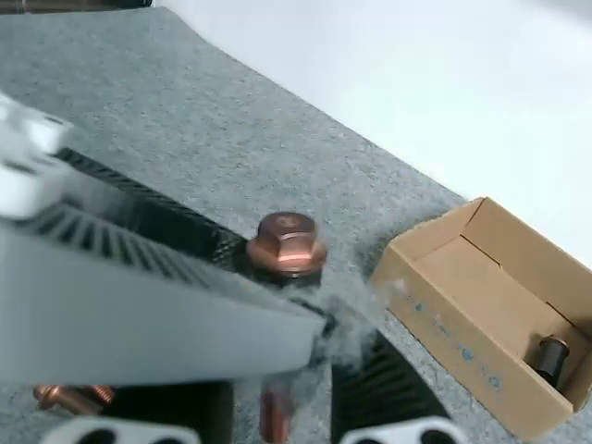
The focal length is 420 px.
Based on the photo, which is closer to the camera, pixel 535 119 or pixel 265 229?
pixel 265 229

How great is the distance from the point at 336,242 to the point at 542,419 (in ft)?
0.636

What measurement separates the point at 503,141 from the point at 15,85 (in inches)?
20.18

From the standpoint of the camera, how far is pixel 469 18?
414 millimetres

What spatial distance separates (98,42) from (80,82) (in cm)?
12.5

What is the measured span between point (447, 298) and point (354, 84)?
0.329 meters

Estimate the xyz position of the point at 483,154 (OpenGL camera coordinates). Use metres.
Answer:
(0.193, 0.074, -0.455)

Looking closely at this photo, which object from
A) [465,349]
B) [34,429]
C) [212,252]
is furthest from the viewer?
[465,349]

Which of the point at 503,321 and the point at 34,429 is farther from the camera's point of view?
the point at 503,321

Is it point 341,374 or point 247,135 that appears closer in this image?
point 341,374

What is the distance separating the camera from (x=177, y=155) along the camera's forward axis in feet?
1.342

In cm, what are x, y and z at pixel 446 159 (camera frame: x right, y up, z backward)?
(16.2, 7.3, -48.3)

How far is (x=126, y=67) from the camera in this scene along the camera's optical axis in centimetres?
52.4

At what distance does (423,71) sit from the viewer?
461mm

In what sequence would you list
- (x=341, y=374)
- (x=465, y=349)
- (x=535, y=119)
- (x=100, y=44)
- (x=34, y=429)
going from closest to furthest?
(x=341, y=374), (x=34, y=429), (x=465, y=349), (x=535, y=119), (x=100, y=44)

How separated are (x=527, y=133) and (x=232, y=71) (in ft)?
1.288

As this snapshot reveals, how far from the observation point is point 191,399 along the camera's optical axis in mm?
84

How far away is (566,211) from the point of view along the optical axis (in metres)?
0.424

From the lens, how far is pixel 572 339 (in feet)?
1.145

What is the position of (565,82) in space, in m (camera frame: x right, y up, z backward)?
(0.238, 0.128, -0.383)

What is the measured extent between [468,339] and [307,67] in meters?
0.413

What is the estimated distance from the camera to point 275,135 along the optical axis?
1.596ft

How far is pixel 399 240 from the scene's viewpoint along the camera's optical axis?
317 mm
